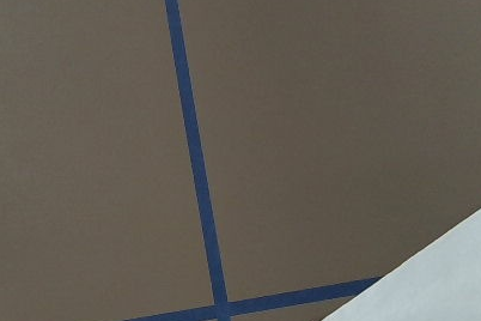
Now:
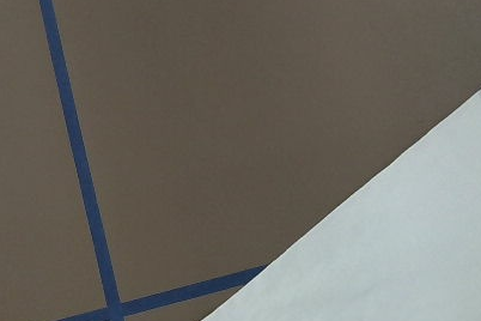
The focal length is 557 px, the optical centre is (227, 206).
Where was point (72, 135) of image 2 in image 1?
[189, 129]
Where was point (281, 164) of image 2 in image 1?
[403, 174]
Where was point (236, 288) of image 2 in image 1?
[346, 298]
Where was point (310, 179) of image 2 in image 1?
[432, 191]
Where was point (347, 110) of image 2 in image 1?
[477, 122]
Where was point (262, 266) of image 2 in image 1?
[375, 278]
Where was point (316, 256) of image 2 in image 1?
[434, 272]
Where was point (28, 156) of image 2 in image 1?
[144, 147]
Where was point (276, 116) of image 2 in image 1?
[401, 123]
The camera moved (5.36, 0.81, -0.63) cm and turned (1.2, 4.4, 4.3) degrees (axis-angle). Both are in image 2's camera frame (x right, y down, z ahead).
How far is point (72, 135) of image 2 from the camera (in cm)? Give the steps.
In image 1: (189, 129)
Lens distortion: small
Without the rotation = (189, 129) rotated by (-1.2, -4.4, -4.3) degrees = (141, 145)
Shift in x = 141 - 72 = 69 px
Pixels from centre = 141 - 227 = -86 px
Depth = (focal length × move right - pixels from centre × move ahead) / shift = (557 × 5.36 - (-86) × (-0.63)) / 69 = (2985.52 - 54.18) / 69 = 2931.34 / 69 = 42.5 cm
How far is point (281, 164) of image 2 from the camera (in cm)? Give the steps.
In image 1: (403, 174)
Lens distortion: small
Without the rotation = (403, 174) rotated by (-1.2, -4.4, -4.3) degrees = (354, 175)
Shift in x = 354 - 281 = 73 px
Pixels from centre = 354 - 227 = 127 px
Depth = (focal length × move right - pixels from centre × move ahead) / shift = (557 × 5.36 - 127 × (-0.63)) / 73 = (2985.52 - (-80.01)) / 73 = 3065.53 / 73 = 42.0 cm
